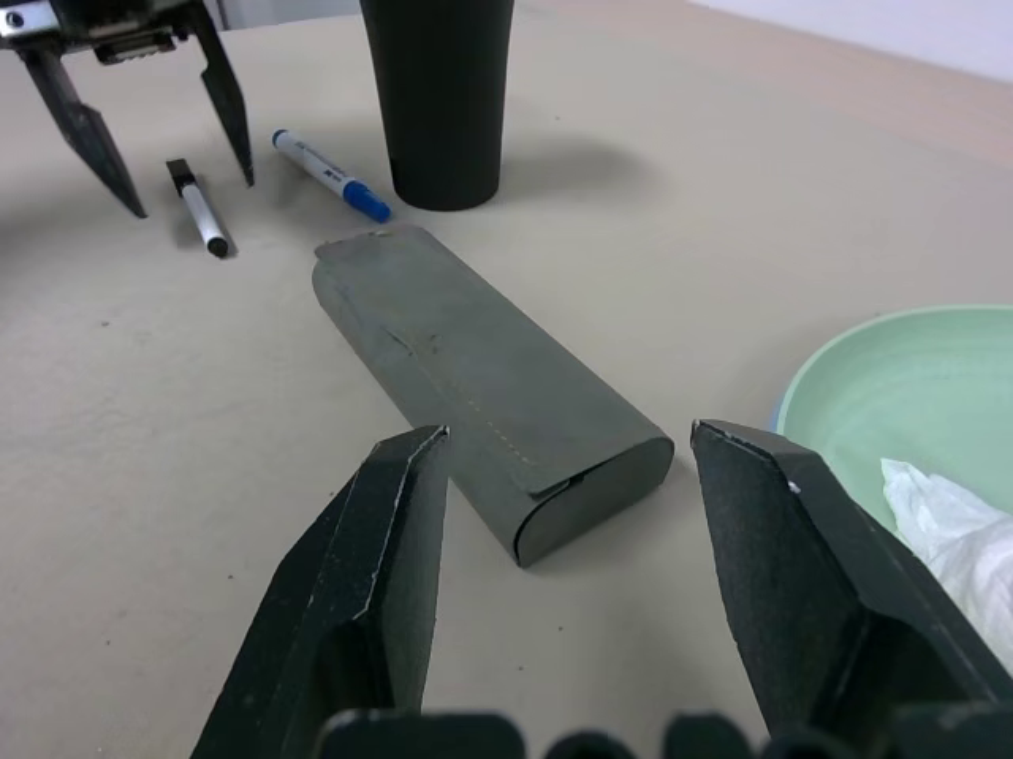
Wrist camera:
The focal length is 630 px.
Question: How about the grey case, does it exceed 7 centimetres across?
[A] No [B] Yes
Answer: A

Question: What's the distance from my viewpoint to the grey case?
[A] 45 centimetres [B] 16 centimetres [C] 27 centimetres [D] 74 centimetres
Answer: B

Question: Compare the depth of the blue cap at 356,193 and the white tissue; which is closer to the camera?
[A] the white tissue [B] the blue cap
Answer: A

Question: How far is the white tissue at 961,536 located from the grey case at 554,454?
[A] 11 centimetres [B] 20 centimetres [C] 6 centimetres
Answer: A

